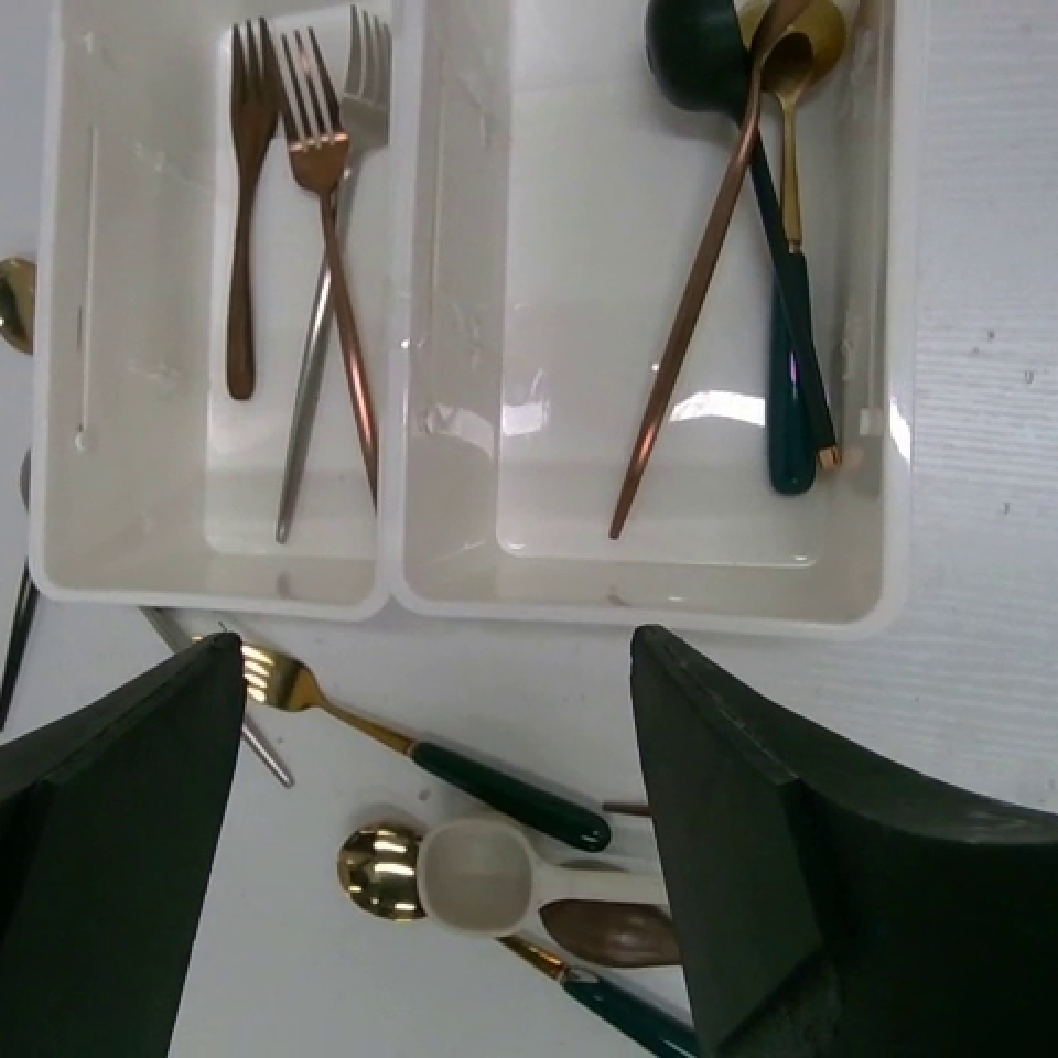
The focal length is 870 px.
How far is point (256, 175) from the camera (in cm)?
37.8
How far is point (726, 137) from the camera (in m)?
0.315
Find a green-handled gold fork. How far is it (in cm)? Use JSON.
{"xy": [283, 684], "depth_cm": 37.8}
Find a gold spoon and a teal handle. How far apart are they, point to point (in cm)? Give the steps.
Gold spoon: at (9, 287), depth ~ 40.7 cm
Teal handle: at (547, 814), depth ~ 33.1 cm
Difference in the image plane ~ 33.2 cm
Depth difference = 40.7 - 33.1 = 7.6 cm
Distance = sqrt(difference in the image plane**2 + depth difference**2) = sqrt(33.2**2 + 7.6**2) = 34.1 cm
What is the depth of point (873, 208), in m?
0.238
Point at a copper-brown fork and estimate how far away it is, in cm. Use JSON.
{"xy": [318, 144], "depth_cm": 36.0}
